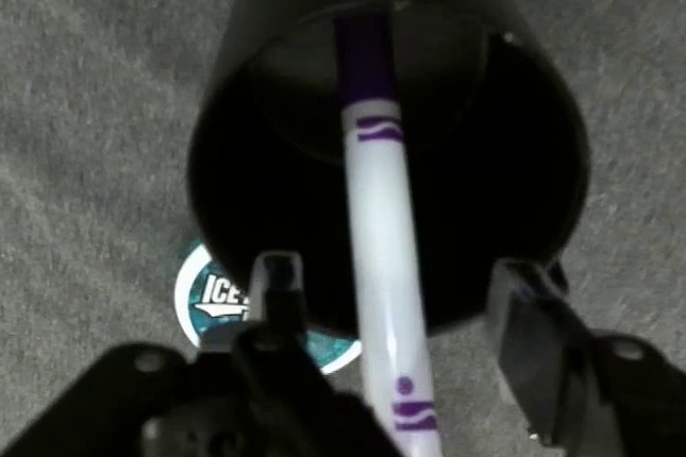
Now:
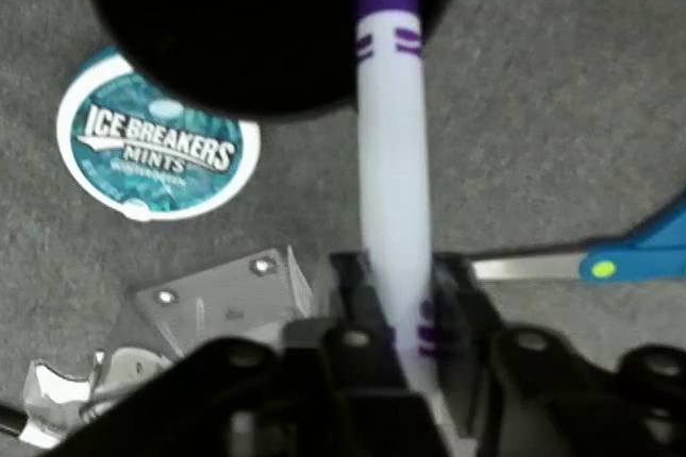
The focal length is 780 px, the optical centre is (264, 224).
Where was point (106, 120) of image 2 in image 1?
[224, 288]
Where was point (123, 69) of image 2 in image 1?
hidden
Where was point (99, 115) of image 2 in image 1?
[216, 284]
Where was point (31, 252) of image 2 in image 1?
hidden
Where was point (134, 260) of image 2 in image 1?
hidden
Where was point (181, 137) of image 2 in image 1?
hidden
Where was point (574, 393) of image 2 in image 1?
on the gripper
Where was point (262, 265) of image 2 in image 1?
hidden
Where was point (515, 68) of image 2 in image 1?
[656, 222]
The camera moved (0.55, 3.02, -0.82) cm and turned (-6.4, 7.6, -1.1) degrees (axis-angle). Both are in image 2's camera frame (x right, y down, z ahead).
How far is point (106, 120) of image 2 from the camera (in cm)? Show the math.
Same point in image 1: (224, 288)
Lens distortion: small
With the camera's turn undone = (224, 288) rotated by (6.4, -7.6, 1.1) degrees = (119, 199)
Parallax in y = 199 - 120 = 79 px
Pixels from centre = 199 - 224 = -25 px
Depth = (focal length * move down - pixels from centre * move ahead) / parallax = (780 * 3.02 - (-25) * (-0.82)) / 79 = (2355.6 - 20.5) / 79 = 2335.1 / 79 = 29.6 cm
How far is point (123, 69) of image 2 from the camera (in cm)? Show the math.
Same point in image 1: hidden, so can't triangulate
Estimated depth ~ 28.3 cm
